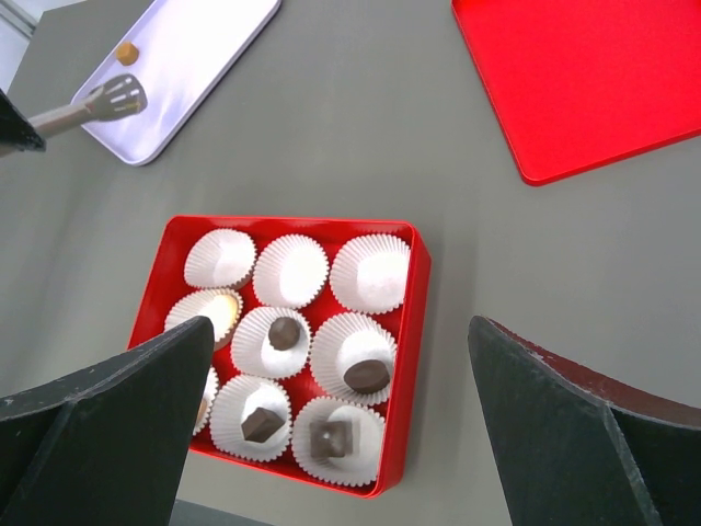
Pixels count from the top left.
Prompt: fingertips to the right of the red tray at (167, 285)?
Response: yes

Prompt: hand left of the chocolate at (261, 424)?
Response: no

Prompt: Toward the red tray at (167, 285), does the chocolate at (261, 424) need to move up or down in the image?
Response: up

